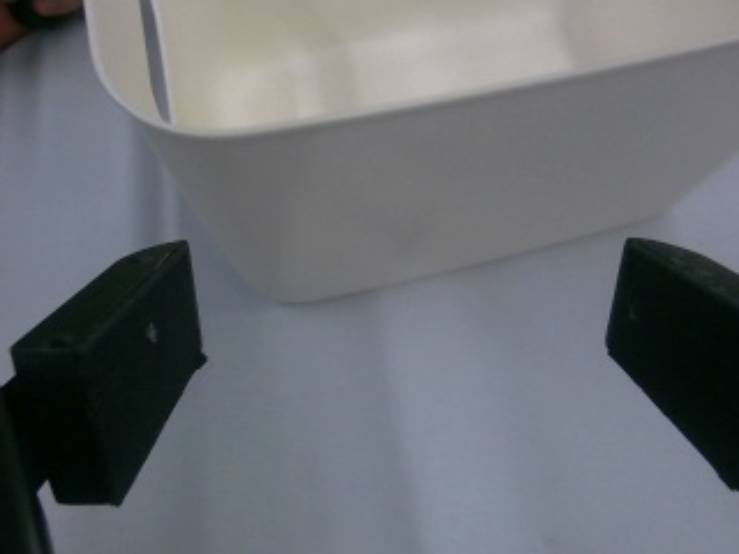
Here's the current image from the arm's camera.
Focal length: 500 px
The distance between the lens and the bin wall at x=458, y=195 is 17.4 cm.
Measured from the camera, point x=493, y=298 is 26.2 cm away.
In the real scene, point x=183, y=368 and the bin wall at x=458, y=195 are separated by 11.3 cm, point to point.
